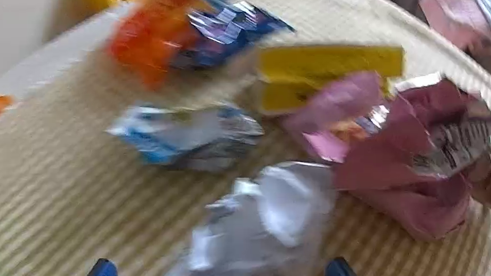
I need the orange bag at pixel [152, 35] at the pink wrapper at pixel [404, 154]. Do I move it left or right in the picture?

right

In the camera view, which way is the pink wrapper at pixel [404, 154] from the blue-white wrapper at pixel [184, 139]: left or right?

right

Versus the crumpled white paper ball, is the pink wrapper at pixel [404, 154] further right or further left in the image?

right

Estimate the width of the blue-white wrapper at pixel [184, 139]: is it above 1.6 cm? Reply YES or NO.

YES

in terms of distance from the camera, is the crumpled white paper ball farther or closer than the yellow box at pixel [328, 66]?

closer

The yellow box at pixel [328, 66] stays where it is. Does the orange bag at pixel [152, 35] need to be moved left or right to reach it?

right

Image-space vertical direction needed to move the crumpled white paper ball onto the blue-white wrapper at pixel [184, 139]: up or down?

up

